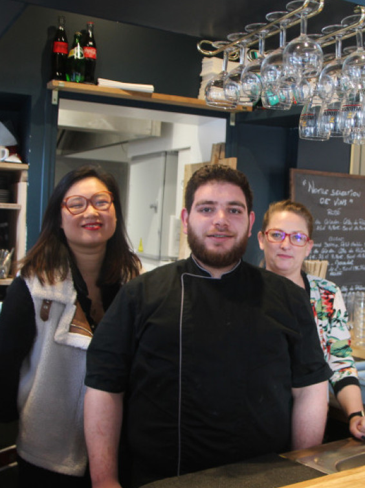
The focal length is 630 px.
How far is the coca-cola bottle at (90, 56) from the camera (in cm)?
384.6
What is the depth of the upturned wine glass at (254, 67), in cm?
211.5
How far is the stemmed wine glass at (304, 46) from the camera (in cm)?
190.5
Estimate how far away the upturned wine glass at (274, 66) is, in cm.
198.8
